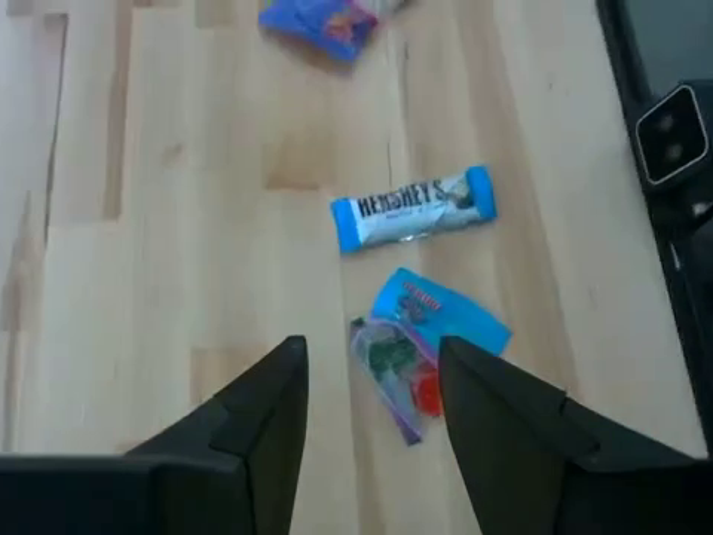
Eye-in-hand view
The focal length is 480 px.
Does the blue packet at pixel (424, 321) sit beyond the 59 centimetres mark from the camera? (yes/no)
No.
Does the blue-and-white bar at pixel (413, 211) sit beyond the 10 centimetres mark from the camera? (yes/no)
Yes.
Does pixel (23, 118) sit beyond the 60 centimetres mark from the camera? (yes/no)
No.
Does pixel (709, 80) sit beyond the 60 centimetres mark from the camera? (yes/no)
No.
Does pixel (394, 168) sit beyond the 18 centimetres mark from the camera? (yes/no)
Yes.
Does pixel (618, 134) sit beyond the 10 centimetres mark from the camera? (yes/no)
Yes.
